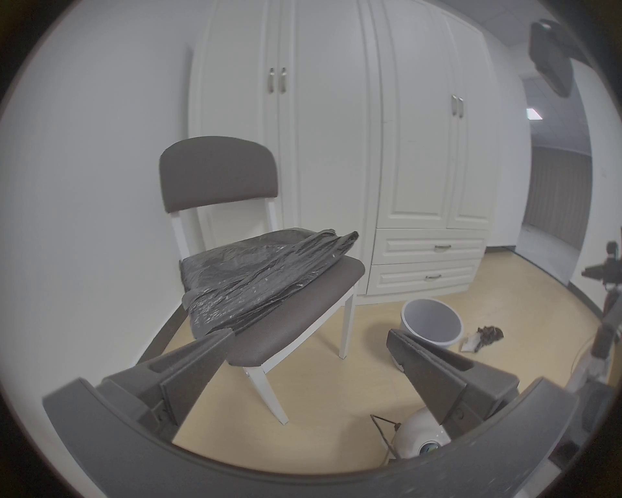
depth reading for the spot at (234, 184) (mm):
471
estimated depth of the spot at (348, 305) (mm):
490
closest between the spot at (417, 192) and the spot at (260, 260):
spot at (260, 260)
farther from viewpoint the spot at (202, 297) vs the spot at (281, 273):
spot at (281, 273)
